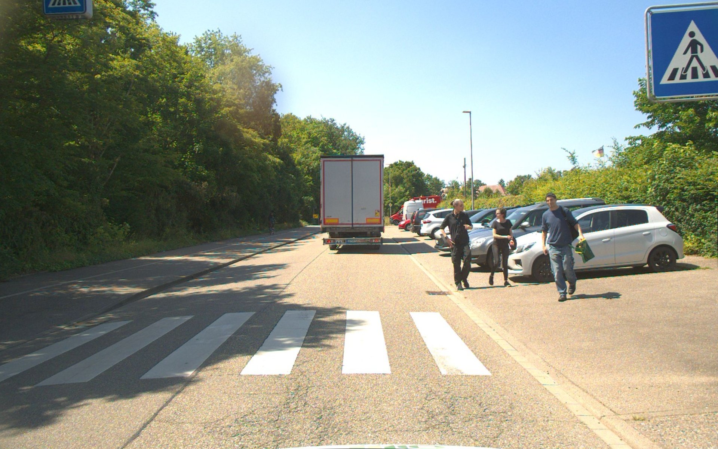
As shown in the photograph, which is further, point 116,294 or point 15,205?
point 15,205

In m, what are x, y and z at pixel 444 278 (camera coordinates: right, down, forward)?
(1.96, 1.36, 14.95)

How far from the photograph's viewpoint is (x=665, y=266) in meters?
12.8

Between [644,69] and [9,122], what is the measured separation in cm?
1935

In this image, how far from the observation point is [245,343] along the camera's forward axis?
7.39 metres

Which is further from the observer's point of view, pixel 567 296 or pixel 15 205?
pixel 15 205

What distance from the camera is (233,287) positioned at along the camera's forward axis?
45.3 feet

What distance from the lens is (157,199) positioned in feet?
107

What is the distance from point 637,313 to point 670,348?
2.21 m

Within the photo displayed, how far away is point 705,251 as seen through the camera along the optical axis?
15043 mm

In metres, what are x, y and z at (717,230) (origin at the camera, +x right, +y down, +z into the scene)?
(8.43, 0.22, 14.42)

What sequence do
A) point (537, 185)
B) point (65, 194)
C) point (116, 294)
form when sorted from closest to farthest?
point (116, 294) → point (65, 194) → point (537, 185)

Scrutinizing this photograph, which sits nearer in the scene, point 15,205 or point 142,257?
point 15,205

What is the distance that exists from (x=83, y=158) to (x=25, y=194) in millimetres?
7618

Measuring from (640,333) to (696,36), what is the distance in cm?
354

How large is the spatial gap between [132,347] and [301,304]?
3.53 m

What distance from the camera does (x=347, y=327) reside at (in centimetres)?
842

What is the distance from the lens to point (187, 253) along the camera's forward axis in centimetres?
2624

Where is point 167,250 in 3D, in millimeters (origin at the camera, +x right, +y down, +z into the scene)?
(-9187, 1298, 28142)

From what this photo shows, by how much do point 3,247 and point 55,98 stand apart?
17.5 ft

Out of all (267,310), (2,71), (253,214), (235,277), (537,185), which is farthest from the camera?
(253,214)

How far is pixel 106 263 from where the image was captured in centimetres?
2094

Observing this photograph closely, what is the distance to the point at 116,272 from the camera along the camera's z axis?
17.9 meters
